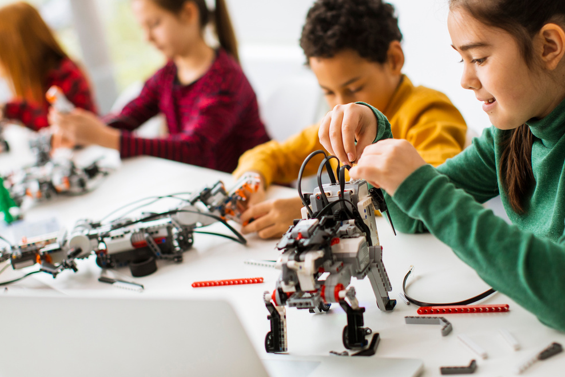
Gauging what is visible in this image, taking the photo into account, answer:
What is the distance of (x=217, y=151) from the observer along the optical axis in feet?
6.89

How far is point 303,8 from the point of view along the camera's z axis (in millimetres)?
3584

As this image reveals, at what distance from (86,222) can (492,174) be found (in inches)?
35.3

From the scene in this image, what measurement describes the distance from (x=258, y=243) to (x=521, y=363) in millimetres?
639

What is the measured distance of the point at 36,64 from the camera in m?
2.50

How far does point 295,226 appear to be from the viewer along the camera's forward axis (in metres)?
0.84

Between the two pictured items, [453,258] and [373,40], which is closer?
[453,258]

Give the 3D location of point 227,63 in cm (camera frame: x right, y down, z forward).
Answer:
(-20, -46, 211)

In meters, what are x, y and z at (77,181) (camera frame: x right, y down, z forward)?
(-0.62, -0.02, 1.74)

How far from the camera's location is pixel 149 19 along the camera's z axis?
2094 millimetres

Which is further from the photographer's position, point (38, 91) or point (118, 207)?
point (38, 91)

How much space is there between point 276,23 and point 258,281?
300 cm

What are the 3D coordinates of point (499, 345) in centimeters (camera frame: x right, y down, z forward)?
(29, 21, 79)

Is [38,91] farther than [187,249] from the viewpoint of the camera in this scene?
Yes

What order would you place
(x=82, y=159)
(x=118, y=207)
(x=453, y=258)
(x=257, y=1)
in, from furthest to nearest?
(x=257, y=1) > (x=82, y=159) > (x=118, y=207) > (x=453, y=258)

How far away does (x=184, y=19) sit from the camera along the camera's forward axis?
2.12 metres

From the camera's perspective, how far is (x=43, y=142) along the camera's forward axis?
81.7 inches

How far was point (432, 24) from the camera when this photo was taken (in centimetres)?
229

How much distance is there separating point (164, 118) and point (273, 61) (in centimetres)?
155

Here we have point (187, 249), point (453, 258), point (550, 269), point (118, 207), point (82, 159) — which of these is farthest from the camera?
point (82, 159)

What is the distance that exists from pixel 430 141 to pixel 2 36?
199 cm

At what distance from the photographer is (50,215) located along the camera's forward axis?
1.64 metres

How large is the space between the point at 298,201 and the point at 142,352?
0.70 m
